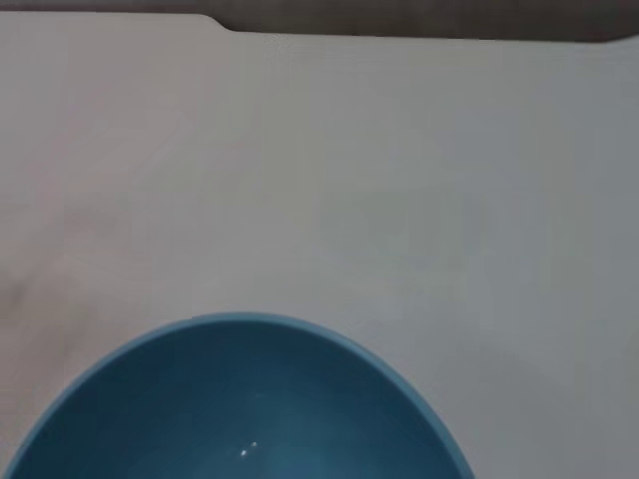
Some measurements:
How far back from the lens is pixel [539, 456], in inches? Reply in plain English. Relative to the camera, pixel [539, 456] sits at a depth of 11.1 inches.
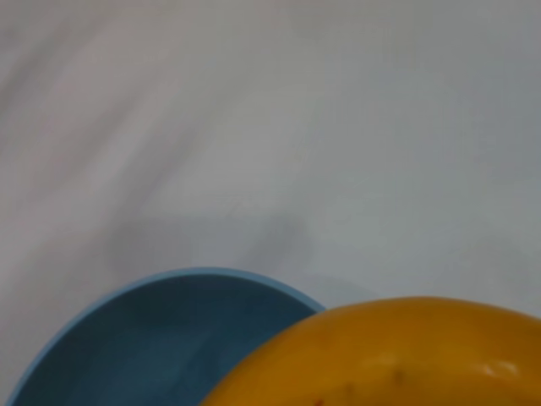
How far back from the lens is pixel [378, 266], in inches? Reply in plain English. Relative to the camera, pixel [378, 266] sits at a depth of 10.2 inches.
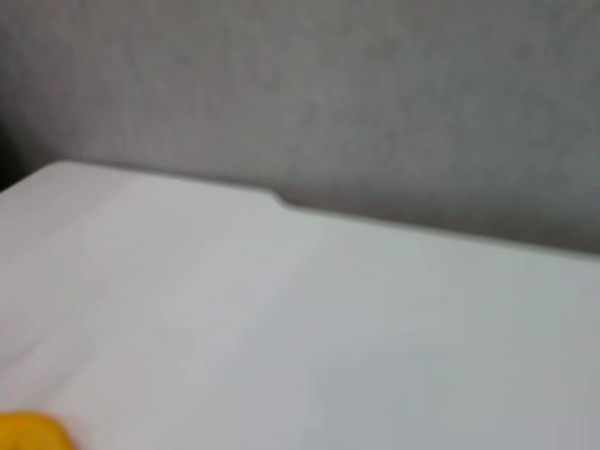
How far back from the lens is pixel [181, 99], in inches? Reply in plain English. Relative to the camera, pixel [181, 99] sits at a depth of 22.8 inches.
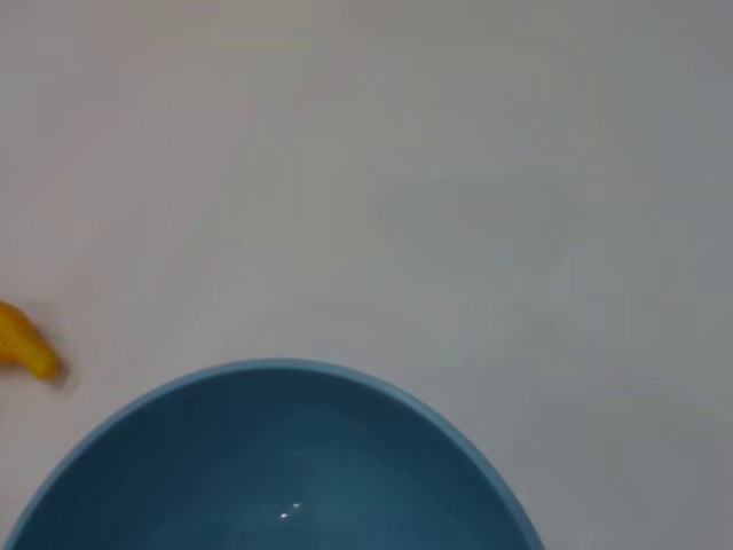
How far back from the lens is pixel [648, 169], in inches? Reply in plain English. Relative to the camera, pixel [648, 169] sits at a depth of 14.0 inches.
